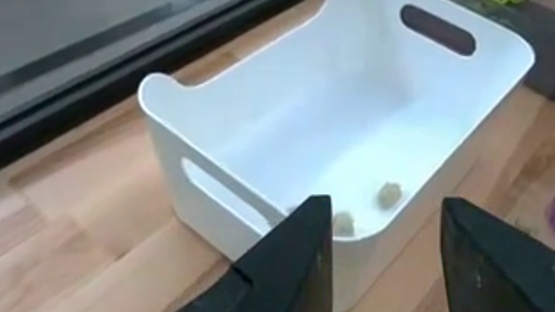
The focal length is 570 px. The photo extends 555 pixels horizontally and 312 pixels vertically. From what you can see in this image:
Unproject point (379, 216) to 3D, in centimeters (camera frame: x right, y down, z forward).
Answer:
(5.9, 3.5, 32.5)

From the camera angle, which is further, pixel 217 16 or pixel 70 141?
pixel 217 16

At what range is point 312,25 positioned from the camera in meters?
0.360

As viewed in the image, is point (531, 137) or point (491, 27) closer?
point (491, 27)

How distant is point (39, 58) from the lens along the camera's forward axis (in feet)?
5.617

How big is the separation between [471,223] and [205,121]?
24.7 cm

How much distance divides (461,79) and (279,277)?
314 mm

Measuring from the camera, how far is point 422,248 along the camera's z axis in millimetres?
315

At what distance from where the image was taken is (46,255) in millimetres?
305

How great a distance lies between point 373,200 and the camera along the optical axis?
332mm

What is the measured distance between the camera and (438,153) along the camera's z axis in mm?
359

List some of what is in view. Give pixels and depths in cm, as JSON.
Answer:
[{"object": "white bin", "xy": [342, 127], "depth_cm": 37.3}]

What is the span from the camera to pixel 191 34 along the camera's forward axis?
0.412m

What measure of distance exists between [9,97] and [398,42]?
4.785ft

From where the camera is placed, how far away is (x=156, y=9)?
191.0 centimetres

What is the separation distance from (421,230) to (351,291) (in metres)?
0.074

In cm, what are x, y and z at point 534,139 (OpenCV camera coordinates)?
(17.9, -1.1, 37.8)
